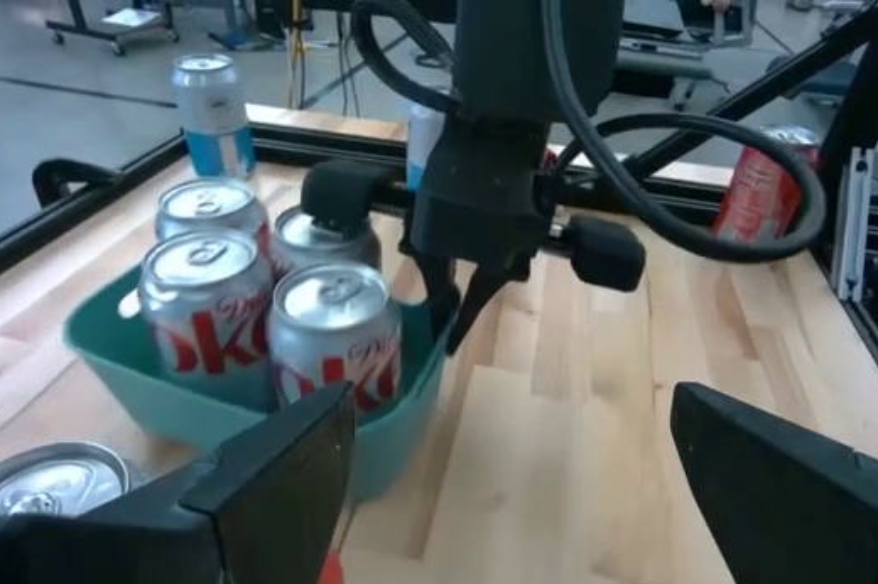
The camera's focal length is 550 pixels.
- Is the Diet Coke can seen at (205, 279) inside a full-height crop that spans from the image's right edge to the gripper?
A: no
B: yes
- A
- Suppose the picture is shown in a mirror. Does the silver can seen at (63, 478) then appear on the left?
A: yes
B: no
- B
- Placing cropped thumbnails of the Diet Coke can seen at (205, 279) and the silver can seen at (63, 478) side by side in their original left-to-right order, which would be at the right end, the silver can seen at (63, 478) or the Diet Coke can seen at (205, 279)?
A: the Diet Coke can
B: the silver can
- A
